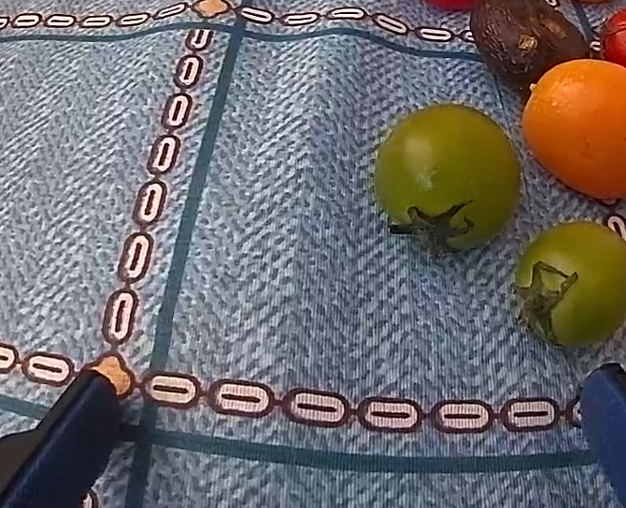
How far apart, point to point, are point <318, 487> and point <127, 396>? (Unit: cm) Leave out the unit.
4.6
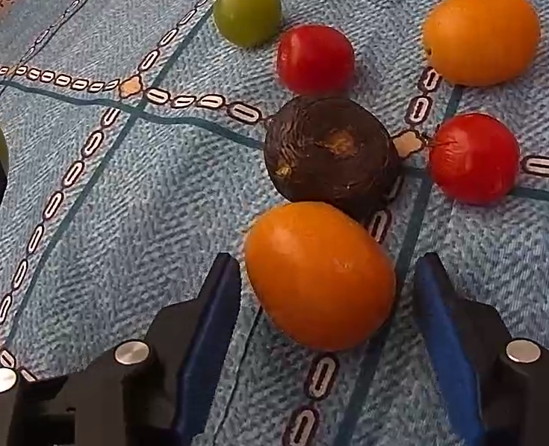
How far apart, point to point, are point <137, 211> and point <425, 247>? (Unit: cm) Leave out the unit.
10.1
